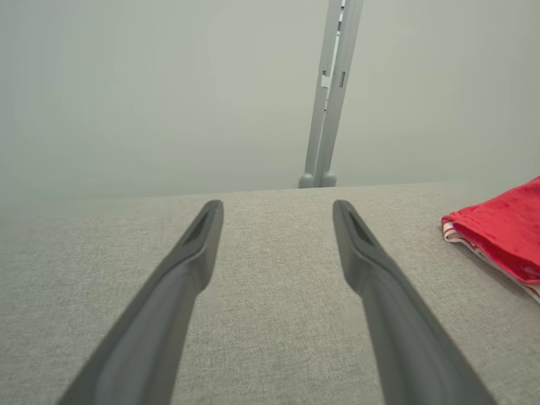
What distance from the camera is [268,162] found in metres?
0.707

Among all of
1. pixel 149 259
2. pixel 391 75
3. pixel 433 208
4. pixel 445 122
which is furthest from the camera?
pixel 445 122

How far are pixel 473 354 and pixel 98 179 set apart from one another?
70.4cm

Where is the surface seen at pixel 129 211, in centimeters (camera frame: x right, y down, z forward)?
(-16.3, 1.1, 31.9)

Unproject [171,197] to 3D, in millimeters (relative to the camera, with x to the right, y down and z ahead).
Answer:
(-128, -7, 359)

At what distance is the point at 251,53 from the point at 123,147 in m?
0.343

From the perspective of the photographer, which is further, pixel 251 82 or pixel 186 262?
pixel 251 82

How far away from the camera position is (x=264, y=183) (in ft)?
2.413

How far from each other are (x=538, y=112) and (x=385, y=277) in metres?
1.138

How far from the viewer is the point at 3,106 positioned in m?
0.499

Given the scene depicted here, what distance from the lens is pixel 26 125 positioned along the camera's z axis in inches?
20.76

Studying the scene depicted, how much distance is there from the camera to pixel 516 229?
0.872 feet

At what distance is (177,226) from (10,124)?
50.1 cm

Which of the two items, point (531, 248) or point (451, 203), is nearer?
point (531, 248)

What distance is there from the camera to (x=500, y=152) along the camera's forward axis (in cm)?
87.5

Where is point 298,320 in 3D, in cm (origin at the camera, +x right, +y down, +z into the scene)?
(2.1, 8.7, 20.5)

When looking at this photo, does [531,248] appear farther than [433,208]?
No

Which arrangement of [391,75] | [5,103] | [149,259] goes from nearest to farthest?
[149,259] < [5,103] < [391,75]

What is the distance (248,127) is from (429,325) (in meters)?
0.625

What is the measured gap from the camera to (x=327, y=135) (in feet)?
2.312

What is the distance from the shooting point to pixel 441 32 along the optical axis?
627 millimetres

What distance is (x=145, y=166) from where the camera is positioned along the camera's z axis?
0.633 m

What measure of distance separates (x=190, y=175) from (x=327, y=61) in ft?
1.358
